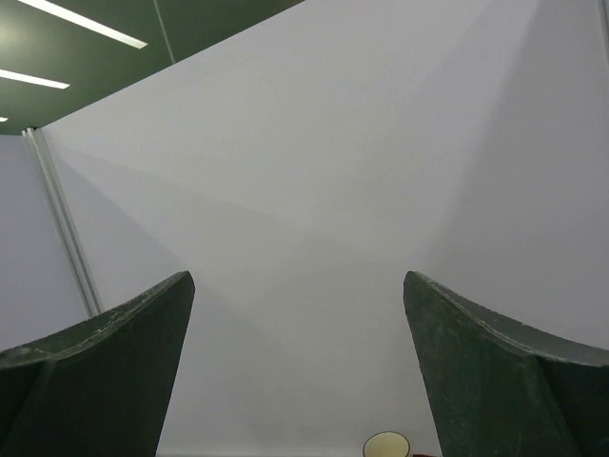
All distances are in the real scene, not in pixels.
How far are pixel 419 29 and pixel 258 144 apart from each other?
1.187 feet

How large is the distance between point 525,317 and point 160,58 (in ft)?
6.572

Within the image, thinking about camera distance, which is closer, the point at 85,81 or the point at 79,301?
the point at 79,301

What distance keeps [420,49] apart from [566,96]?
0.244m

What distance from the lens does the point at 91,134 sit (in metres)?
0.902

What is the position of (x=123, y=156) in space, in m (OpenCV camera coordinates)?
(-0.429, -0.173, 0.883)

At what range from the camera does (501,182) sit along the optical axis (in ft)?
2.088

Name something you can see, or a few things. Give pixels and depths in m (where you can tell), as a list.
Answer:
- cream cup (386, 445)
- back wall (333, 190): 0.736 m

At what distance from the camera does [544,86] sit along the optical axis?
58.9 centimetres

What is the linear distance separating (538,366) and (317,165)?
0.688 meters

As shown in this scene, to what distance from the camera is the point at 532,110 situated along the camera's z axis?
1.974 feet

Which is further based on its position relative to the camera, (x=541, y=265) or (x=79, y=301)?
(x=79, y=301)

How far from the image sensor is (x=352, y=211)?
732 millimetres

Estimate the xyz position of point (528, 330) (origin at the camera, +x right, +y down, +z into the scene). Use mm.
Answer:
(54, 24, 89)

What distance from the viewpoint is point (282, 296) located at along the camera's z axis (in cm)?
81.6

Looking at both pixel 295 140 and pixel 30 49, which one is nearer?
pixel 295 140

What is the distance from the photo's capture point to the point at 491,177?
0.640m

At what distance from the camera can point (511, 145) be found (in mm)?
621
